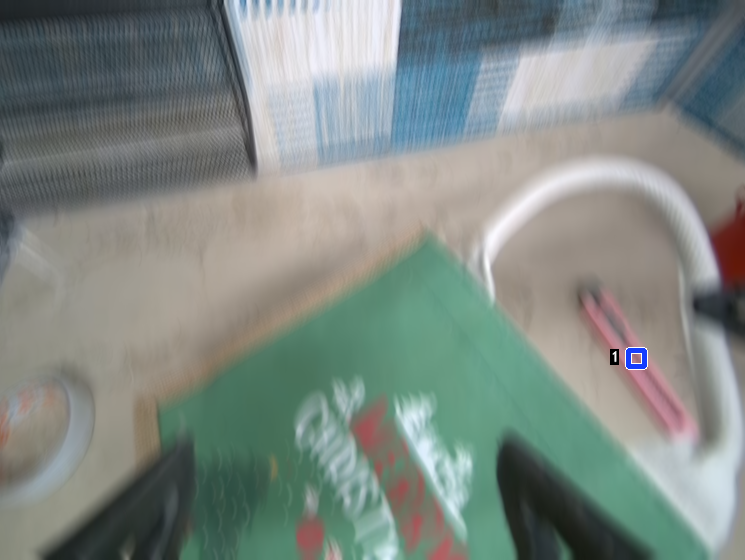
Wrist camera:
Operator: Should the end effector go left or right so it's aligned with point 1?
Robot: right
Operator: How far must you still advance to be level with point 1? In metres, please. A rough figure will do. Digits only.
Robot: 0.19
